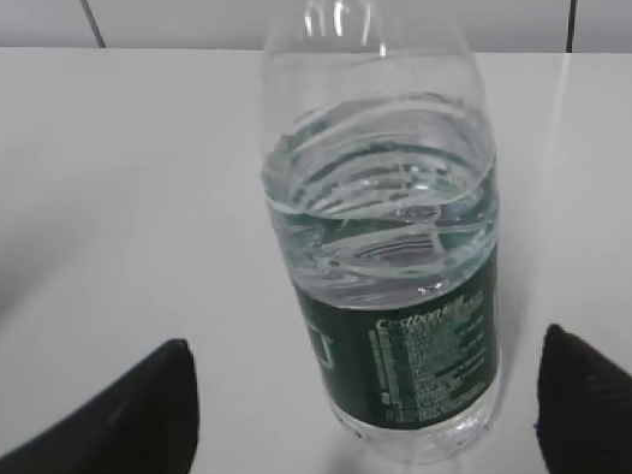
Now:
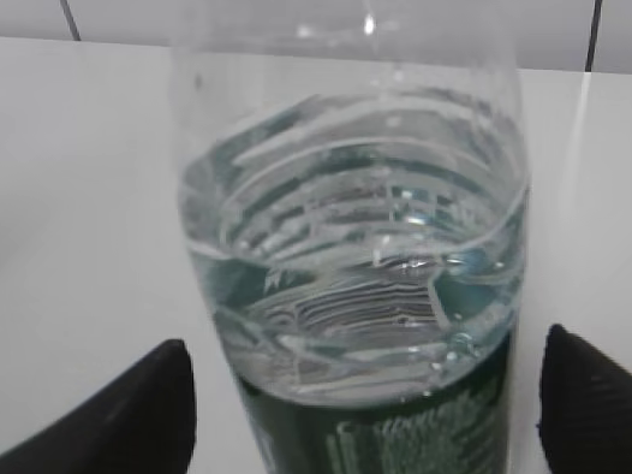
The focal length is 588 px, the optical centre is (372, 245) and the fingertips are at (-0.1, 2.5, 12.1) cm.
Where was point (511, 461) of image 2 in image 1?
[501, 356]
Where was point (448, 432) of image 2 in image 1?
[451, 326]
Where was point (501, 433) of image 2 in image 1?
[490, 332]
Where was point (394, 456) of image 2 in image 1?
[415, 343]
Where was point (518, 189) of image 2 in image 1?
[489, 160]
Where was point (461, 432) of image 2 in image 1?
[460, 327]
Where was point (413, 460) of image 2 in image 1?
[428, 345]
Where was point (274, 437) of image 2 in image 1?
[332, 337]
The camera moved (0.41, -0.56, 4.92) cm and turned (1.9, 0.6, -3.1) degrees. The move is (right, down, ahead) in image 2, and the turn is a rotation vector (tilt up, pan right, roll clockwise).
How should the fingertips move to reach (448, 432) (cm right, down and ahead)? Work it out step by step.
Same point in image 1: (451, 326)
Lens distortion: small
Corrected for the turn = (451, 326) rotated by (-1.9, -0.6, 3.1) degrees = (440, 350)
Parallax in y = 350 - 432 = -82 px
Pixels from centre = 350 - 245 = 105 px
Depth = (focal length · move down - pixels from centre · move ahead) / parallax = (588 · (-0.56) - 105 · 4.92) / (-82) = (-329.28 - 516.6) / (-82) = -845.88 / (-82) = 10.3 cm
Right of the camera = (x - centre x) · depth / focal length = (448 - 372) · 10.3 / 588 = 1.3 cm
Down from the camera = (y - centre y) · depth / focal length = (432 - 245) · 10.3 / 588 = 3.3 cm
Offset = (right, down, depth) - fingertips = (1.3, 3.3, 10.3) - (-0.1, 2.5, 12.1) = (1.4, 0.8, -1.8) cm
Between the fingers? yes
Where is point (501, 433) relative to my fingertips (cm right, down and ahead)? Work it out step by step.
Same point in image 1: (490, 332)
Lens distortion: small
Corrected for the turn = (490, 332) rotated by (-1.9, -0.6, 3.1) degrees = (479, 358)
Parallax in y = 358 - 433 = -75 px
Pixels from centre = 358 - 245 = 113 px
Depth = (focal length · move down - pixels from centre · move ahead) / parallax = (588 · (-0.56) - 113 · 4.92) / (-75) = (-329.28 - 555.96) / (-75) = -885.24 / (-75) = 11.8 cm
Right of the camera = (x - centre x) · depth / focal length = (501 - 372) · 11.8 / 588 = 2.6 cm
Down from the camera = (y - centre y) · depth / focal length = (433 - 245) · 11.8 / 588 = 3.8 cm
Offset = (right, down, depth) - fingertips = (2.6, 3.8, 11.8) - (-0.1, 2.5, 12.1) = (2.7, 1.3, -0.3) cm
Between the fingers? maybe
